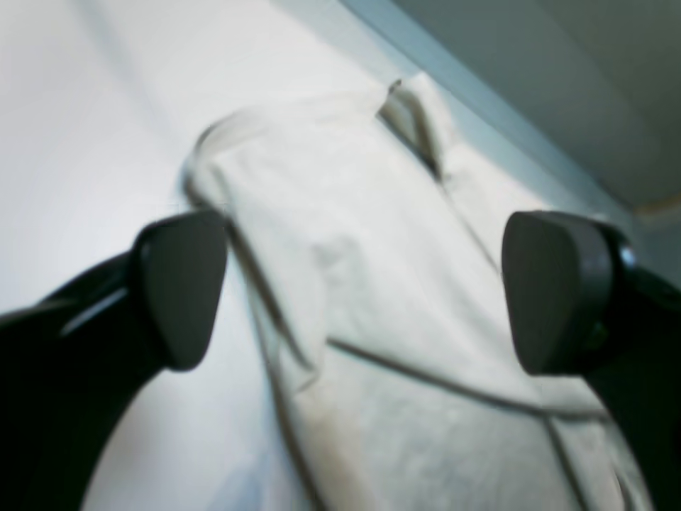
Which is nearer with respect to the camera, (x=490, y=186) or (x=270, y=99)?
(x=270, y=99)

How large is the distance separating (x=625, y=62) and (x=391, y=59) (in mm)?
265

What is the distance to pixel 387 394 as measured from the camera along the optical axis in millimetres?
269

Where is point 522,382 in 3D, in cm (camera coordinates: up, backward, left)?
(-11.6, -33.9, -16.6)

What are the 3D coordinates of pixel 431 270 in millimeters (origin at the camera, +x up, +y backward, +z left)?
(-13, -330, -80)

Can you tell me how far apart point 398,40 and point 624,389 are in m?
0.44

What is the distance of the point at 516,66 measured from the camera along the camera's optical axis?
1.450 ft

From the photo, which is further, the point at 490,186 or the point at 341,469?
the point at 490,186

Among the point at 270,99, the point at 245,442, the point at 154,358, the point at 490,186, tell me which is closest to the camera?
the point at 154,358

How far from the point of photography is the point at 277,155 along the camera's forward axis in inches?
11.60

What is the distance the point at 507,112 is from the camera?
488mm

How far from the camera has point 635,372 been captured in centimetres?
6.0

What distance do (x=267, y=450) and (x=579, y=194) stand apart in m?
0.52

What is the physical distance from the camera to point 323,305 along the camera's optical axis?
27.0 centimetres

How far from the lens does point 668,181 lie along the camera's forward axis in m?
0.54

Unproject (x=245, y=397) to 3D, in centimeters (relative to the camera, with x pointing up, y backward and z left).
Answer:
(-8.2, -22.5, 5.4)

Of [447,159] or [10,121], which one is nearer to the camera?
[10,121]

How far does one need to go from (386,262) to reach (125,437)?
0.20m

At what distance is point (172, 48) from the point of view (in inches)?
11.24

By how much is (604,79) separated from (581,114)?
0.05 metres

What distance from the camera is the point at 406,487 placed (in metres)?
0.25

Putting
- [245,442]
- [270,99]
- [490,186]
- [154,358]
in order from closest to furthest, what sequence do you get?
[154,358] < [245,442] < [270,99] < [490,186]

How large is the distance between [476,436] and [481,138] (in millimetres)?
320
